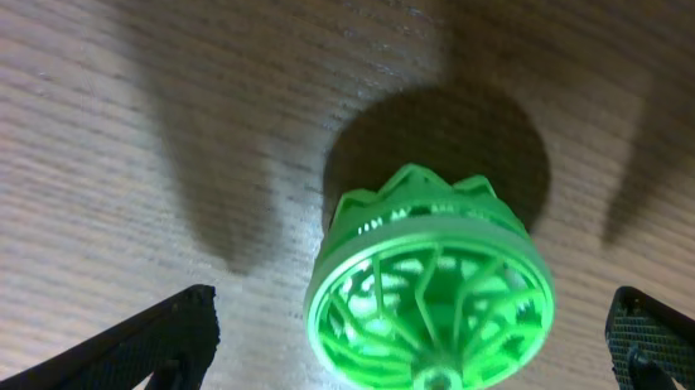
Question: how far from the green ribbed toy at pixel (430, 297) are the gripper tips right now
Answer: approx. 2.2 cm

